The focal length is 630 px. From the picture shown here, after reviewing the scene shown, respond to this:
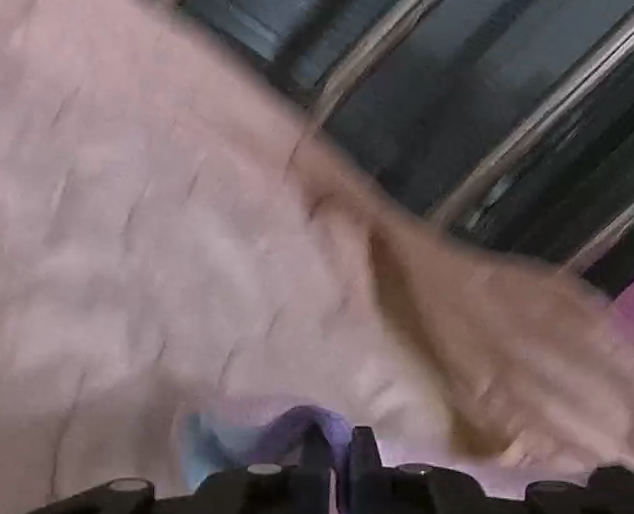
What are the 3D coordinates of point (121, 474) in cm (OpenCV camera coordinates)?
(-6.0, 6.6, 17.9)

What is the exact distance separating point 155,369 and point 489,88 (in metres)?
0.323

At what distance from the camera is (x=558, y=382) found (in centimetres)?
32.9

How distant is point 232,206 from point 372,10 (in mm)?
171

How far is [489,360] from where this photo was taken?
1.141ft

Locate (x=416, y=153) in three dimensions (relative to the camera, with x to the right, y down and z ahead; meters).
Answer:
(0.073, -0.077, 0.461)

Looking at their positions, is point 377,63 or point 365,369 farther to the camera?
point 377,63

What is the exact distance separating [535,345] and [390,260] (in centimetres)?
10.5

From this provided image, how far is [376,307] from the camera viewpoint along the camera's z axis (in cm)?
37.4

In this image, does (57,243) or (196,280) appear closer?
(57,243)

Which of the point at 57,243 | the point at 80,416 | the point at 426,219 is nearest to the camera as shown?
the point at 80,416

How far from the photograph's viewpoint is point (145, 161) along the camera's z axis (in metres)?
0.309

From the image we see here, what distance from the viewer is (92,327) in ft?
0.696

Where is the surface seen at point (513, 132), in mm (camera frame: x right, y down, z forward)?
(141, -92, 436)

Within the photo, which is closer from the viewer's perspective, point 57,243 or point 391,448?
point 57,243

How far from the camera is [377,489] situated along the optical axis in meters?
0.100

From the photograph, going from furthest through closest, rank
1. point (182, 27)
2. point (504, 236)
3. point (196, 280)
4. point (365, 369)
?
point (504, 236), point (182, 27), point (365, 369), point (196, 280)

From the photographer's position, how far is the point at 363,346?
0.334 metres

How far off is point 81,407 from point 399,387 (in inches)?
7.27

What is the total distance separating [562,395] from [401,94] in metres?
0.233

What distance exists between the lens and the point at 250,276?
30.7 cm

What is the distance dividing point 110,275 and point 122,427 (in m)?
0.068

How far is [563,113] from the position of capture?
42.3 cm
